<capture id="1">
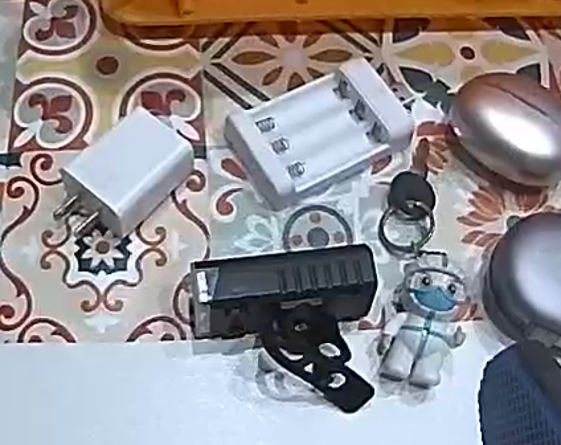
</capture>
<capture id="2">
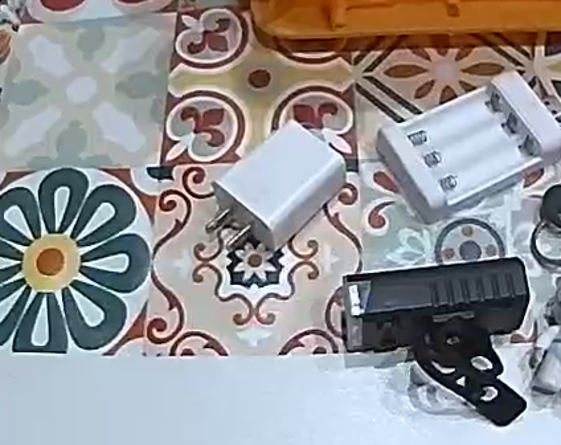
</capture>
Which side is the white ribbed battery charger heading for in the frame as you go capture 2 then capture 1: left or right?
left

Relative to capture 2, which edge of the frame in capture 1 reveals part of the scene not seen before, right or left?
right

